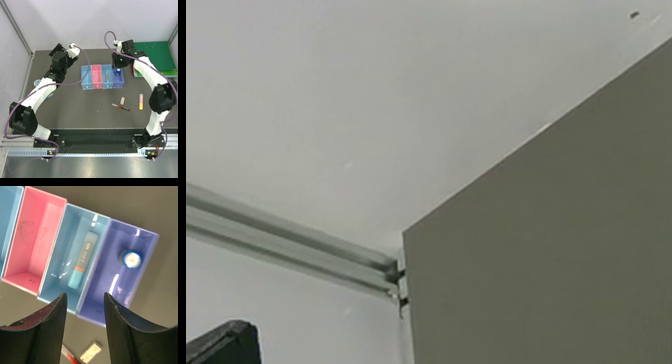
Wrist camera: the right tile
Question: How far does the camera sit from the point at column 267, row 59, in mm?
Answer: It's about 499 millimeters away.

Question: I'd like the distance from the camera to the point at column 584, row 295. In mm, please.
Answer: Approximately 486 millimeters.

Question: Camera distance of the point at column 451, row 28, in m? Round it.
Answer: Looks like 0.49 meters.

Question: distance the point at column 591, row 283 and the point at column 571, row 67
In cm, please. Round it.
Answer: Roughly 16 centimeters in a straight line.

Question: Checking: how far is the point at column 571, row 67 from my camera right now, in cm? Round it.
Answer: I'd estimate 53 centimeters.

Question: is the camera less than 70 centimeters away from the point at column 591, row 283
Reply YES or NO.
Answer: YES

